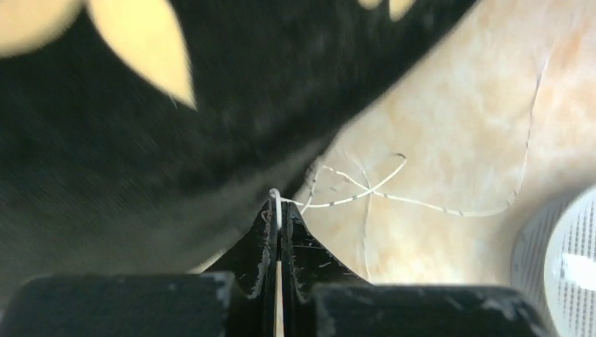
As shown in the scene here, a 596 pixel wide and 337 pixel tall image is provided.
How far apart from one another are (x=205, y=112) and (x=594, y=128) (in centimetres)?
40.0

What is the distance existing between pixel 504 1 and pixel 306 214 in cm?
33.9

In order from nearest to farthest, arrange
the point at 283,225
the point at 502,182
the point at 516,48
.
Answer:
the point at 283,225, the point at 502,182, the point at 516,48

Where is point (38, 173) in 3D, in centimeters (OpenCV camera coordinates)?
(-14.6, 0.3, 19.8)

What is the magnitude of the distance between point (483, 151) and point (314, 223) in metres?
0.20

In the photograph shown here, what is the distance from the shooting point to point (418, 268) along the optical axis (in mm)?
386

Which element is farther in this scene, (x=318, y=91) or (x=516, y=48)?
(x=516, y=48)

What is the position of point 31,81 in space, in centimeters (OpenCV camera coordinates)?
(-14.4, -4.7, 19.0)

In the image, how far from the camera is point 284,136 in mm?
259

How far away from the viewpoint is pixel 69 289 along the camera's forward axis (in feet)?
0.11

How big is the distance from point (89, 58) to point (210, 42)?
0.07 m

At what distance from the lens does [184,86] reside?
21.0cm

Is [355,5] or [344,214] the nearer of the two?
[355,5]

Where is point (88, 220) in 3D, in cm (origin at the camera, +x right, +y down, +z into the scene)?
(-12.7, 3.2, 21.6)

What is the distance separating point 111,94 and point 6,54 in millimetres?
57

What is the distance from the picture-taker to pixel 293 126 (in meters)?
0.26

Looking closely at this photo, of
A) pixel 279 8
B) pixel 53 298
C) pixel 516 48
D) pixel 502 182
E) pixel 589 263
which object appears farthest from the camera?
pixel 516 48

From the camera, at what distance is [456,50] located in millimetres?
431

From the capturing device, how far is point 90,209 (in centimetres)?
21.3

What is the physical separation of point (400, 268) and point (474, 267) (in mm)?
72

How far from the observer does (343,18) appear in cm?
25.4

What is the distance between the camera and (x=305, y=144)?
0.27 m
